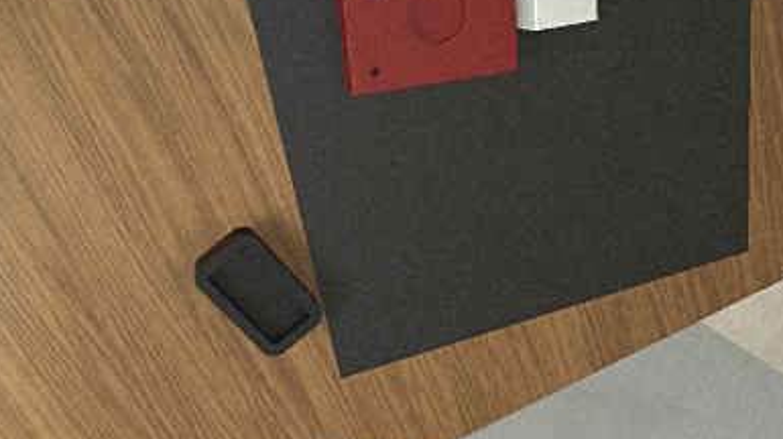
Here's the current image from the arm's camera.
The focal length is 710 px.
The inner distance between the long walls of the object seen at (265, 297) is 3.1 centimetres.
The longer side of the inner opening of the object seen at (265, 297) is 6.5 centimetres.
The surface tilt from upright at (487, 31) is 90°.
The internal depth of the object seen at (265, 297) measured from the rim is 0.8 centimetres.
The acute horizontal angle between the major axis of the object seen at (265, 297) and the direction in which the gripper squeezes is 53°.
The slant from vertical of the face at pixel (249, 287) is 90°.
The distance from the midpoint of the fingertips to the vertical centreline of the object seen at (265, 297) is 12.2 centimetres.
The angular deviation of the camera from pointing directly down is 25°.
